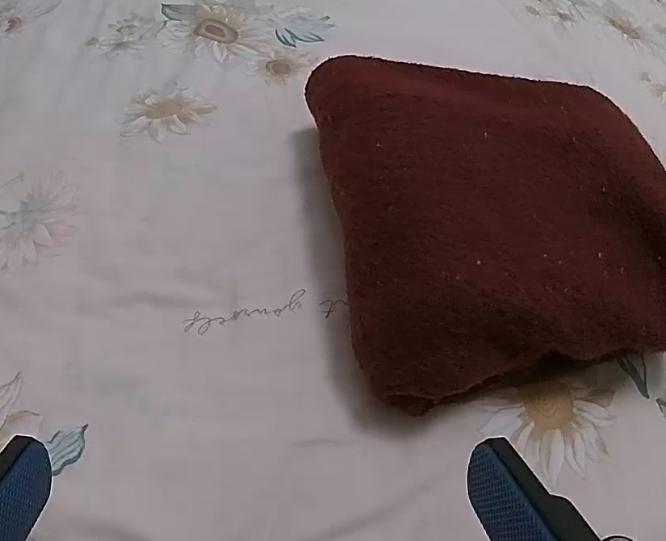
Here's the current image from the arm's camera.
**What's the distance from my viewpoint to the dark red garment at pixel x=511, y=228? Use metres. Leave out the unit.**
0.25

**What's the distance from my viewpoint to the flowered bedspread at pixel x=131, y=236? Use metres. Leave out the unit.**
0.34

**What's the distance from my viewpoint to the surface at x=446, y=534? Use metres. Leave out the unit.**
0.23

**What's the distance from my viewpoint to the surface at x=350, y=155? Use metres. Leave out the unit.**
0.29

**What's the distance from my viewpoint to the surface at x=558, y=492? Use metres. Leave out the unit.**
0.24

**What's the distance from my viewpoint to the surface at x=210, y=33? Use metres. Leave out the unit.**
0.50

